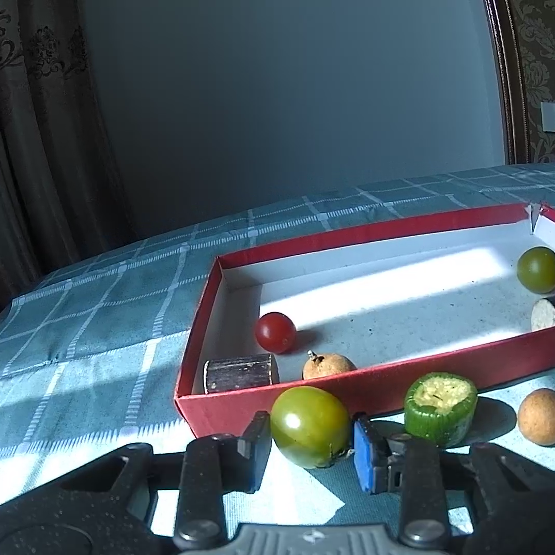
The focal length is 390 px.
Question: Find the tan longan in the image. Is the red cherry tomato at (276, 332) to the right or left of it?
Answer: left

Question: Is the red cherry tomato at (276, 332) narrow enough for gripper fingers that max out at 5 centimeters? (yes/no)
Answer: yes

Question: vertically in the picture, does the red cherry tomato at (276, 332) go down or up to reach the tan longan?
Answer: down

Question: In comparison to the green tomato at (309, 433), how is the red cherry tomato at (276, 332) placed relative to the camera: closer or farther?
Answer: farther

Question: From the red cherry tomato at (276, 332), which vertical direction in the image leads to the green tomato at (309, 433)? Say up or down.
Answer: down

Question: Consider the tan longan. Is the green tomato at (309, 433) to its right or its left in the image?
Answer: left

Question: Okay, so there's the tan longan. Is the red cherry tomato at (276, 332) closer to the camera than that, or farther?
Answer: farther

